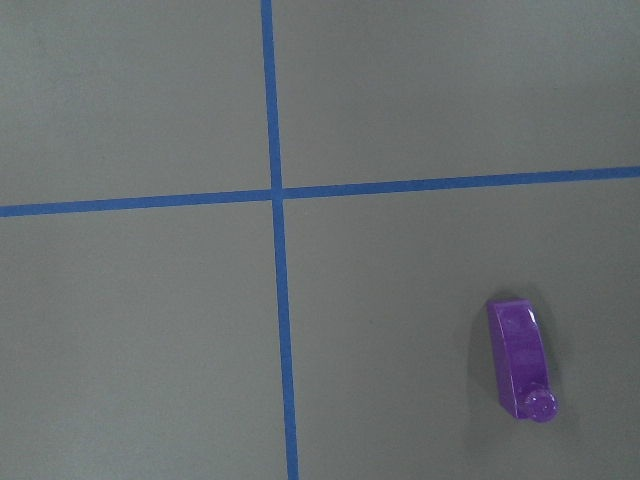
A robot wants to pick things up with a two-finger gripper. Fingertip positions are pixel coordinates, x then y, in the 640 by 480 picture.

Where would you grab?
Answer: [[485, 359], [549, 351]]

